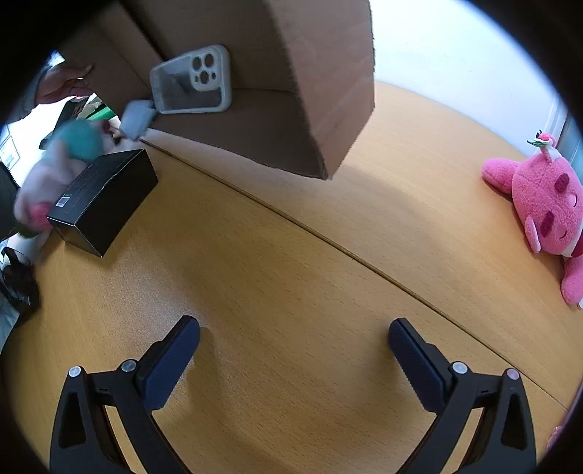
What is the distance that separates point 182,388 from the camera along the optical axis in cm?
9.3

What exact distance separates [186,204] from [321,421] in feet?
0.578

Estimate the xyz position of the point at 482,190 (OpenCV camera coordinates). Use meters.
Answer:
(0.206, -0.066, 0.174)

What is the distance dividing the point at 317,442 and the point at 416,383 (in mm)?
53

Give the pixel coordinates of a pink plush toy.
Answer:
(547, 208)

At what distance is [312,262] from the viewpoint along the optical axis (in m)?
0.134

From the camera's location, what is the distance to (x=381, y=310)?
0.379 ft

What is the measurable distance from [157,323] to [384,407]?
0.135m

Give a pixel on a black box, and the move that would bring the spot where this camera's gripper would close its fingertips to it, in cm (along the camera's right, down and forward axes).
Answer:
[104, 201], offset (-15.8, -7.8, 0.4)

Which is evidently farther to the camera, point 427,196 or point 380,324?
point 427,196

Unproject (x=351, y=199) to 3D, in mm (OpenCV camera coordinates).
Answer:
(43, -38, 161)

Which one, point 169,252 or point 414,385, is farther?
point 169,252

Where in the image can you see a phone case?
(191, 80)

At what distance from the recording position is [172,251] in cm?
14.1

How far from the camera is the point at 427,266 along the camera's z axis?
12.8cm

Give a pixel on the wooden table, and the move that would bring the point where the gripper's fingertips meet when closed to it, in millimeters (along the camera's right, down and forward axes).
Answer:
[292, 263], offset (-2, -29, 5)

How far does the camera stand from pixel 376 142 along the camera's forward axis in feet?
0.693

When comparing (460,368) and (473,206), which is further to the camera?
(473,206)

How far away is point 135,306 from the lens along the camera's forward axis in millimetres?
118

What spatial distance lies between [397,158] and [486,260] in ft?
0.425

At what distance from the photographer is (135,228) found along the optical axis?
0.509ft

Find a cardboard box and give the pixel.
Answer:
(321,84)
